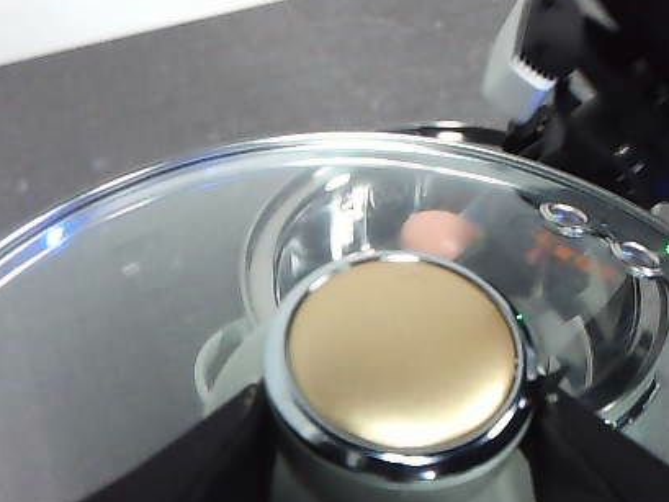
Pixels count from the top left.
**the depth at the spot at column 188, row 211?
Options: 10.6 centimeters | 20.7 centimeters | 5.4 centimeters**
20.7 centimeters

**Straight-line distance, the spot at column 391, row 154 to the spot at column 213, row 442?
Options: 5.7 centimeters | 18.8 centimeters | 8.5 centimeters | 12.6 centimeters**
12.6 centimeters

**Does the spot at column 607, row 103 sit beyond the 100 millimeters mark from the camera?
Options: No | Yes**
Yes

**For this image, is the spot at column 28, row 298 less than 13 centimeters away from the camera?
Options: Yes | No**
No

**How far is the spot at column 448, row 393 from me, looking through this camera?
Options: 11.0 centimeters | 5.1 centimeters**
11.0 centimeters

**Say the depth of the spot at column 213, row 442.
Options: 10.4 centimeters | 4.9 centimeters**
10.4 centimeters

